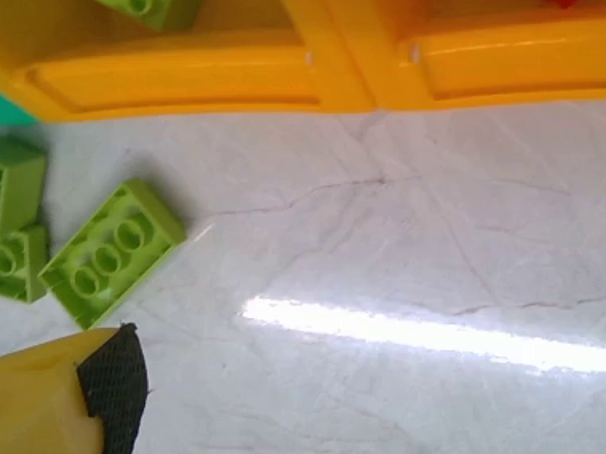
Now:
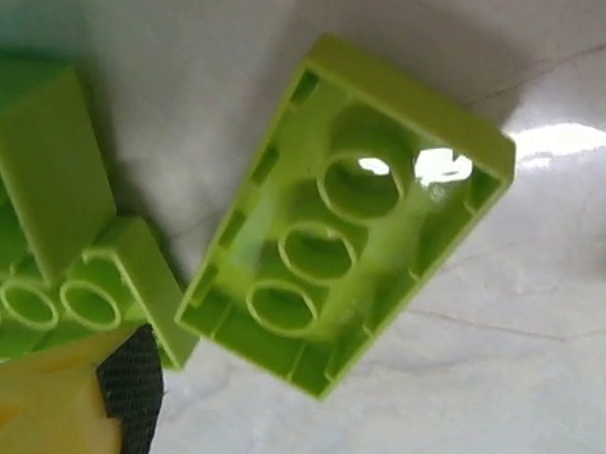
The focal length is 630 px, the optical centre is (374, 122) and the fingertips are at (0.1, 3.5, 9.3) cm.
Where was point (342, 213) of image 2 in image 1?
[120, 245]
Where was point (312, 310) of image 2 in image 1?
[96, 287]
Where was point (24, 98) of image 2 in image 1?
[23, 163]
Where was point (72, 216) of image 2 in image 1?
[18, 215]
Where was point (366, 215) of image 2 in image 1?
[129, 247]
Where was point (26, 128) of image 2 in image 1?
[20, 174]
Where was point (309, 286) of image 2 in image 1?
[98, 275]
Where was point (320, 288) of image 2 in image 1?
[103, 277]
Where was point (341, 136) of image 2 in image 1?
[128, 216]
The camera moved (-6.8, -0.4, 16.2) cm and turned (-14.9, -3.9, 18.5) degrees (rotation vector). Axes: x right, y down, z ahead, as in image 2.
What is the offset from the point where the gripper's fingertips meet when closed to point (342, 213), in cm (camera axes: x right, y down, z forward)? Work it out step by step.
In image 1: (120, 245)
Lens distortion: small
With the camera's turn undone = (120, 245) rotated by (14.9, 3.9, -18.5) degrees = (198, 145)
Parallax in x = 198 - 342 = -144 px
Pixels from centre = 198 - 374 = -176 px
Depth = (focal length × move right - pixels from centre × move ahead) / parallax = (630 × (-6.8) - (-176) × 16.2) / (-144) = (-4284 - (-2851.2)) / (-144) = -1432.8 / (-144) = 9.9 cm
Right of the camera = (x - centre x) × depth / focal length = (342 - 374) × 9.9 / 630 = -0.5 cm
Down from the camera = (y - centre y) × depth / focal length = (213 - 122) × 9.9 / 630 = 1.4 cm
Offset = (right, down, depth) - fingertips = (-0.5, 1.4, 9.9) - (0.1, 3.5, 9.3) = (-0.6, -2.1, 0.6) cm
Would the fingertips close on that exact spot? maybe
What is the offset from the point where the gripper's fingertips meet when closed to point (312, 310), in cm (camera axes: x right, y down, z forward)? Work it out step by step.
In image 1: (96, 287)
Lens distortion: small
With the camera's turn undone = (96, 287) rotated by (14.9, 3.9, -18.5) degrees = (193, 187)
Parallax in y = 187 - 310 = -123 px
Pixels from centre = 187 - 122 = 65 px
Depth = (focal length × move down - pixels from centre × move ahead) / parallax = (630 × (-0.4) - 65 × 16.2) / (-123) = (-252 - 1053) / (-123) = -1305 / (-123) = 10.6 cm
Right of the camera = (x - centre x) × depth / focal length = (312 - 374) × 10.6 / 630 = -1.0 cm
Down from the camera = (y - centre y) × depth / focal length = (310 - 122) × 10.6 / 630 = 3.2 cm
Offset = (right, down, depth) - fingertips = (-1.0, 3.2, 10.6) - (0.1, 3.5, 9.3) = (-1.1, -0.3, 1.3) cm
Would the fingertips close on that exact spot? maybe
